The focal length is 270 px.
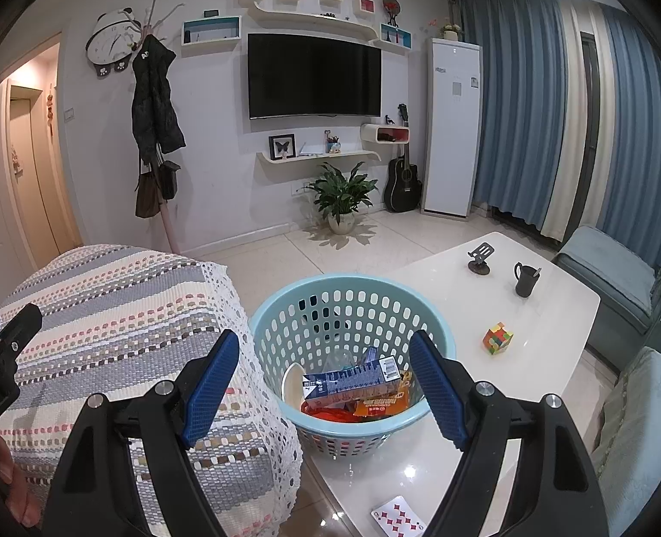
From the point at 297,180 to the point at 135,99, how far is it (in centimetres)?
131.3

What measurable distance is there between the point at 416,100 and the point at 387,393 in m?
2.642

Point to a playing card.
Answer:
(398, 521)

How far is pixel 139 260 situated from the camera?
32.4cm

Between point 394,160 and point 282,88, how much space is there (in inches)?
48.47

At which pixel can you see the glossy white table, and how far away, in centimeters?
[542, 332], 60.5 centimeters

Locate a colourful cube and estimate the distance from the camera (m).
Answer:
(498,338), 0.555 m

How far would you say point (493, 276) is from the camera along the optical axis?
0.865m

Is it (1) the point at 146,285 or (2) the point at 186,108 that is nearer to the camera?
(1) the point at 146,285

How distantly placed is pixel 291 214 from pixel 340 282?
5.522 ft

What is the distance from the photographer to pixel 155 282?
0.936ft

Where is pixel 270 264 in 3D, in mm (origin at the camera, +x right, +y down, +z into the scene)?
(-384, -27, 1684)

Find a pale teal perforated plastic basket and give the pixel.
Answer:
[349,298]

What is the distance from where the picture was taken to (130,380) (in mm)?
171

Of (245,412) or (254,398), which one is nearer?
(245,412)

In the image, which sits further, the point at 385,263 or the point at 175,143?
the point at 385,263

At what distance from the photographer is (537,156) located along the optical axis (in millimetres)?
1692

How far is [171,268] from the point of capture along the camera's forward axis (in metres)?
0.304

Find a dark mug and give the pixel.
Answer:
(526, 279)

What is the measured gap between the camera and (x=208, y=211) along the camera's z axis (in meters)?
1.681

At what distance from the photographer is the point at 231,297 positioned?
0.985 ft

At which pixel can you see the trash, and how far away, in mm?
(352,384), 330 mm

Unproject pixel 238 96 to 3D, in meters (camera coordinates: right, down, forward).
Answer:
(-0.600, -1.134, 1.404)
